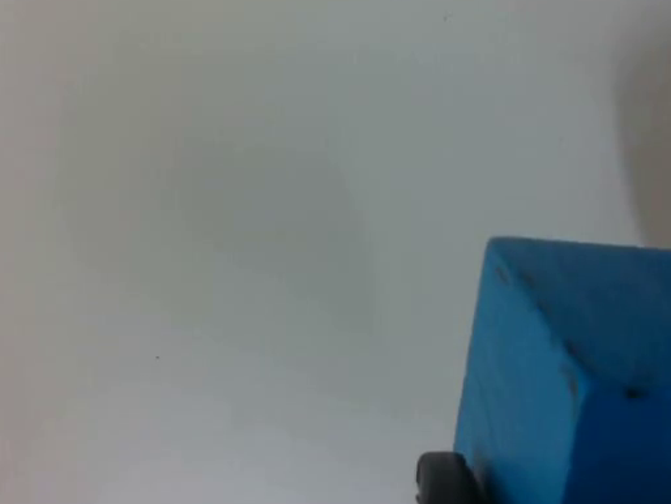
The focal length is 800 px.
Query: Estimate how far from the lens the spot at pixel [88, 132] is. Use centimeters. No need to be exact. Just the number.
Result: 33
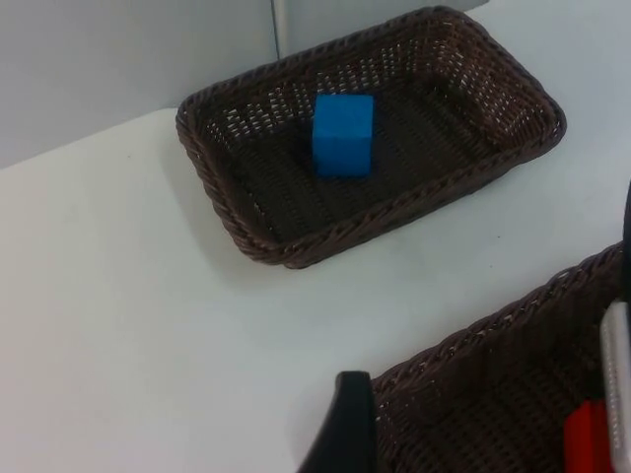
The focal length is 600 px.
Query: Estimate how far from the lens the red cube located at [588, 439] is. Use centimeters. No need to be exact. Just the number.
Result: 37
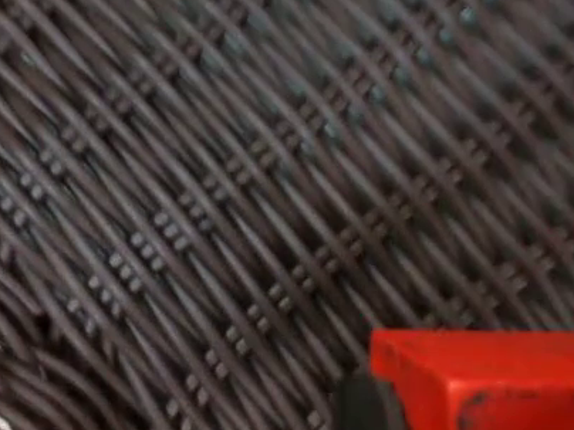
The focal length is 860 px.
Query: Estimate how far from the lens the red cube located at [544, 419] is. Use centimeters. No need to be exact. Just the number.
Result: 8
